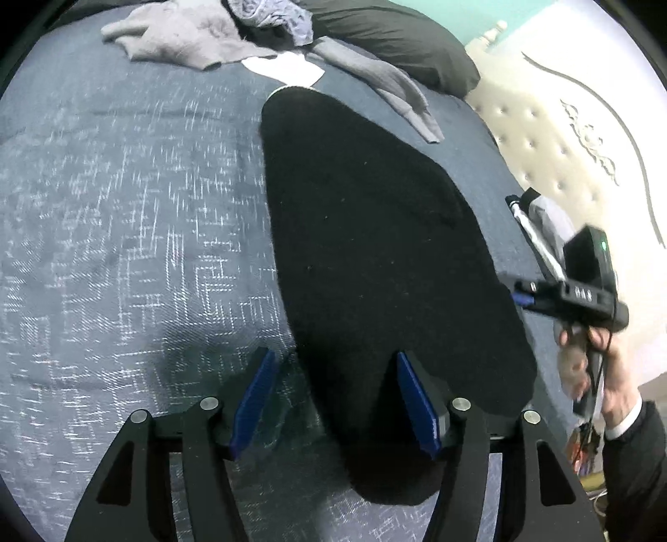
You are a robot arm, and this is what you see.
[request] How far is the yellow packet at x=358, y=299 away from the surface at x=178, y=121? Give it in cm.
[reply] not found
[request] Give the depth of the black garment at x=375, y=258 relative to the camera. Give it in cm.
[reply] 16.4 cm
